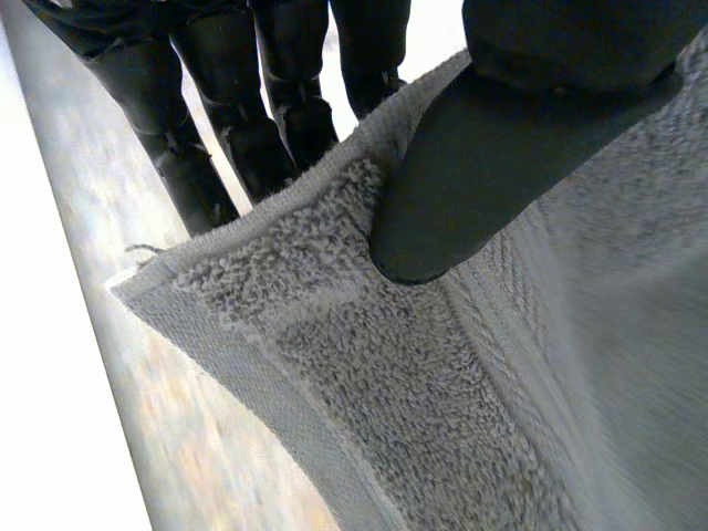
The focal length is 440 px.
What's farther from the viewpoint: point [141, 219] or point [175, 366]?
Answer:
Point [141, 219].
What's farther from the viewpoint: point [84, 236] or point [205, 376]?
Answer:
Point [84, 236].
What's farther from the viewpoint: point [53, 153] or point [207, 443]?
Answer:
Point [53, 153].
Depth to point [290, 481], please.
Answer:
~49.2 cm.
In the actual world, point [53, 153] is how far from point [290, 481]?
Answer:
~71.2 cm.
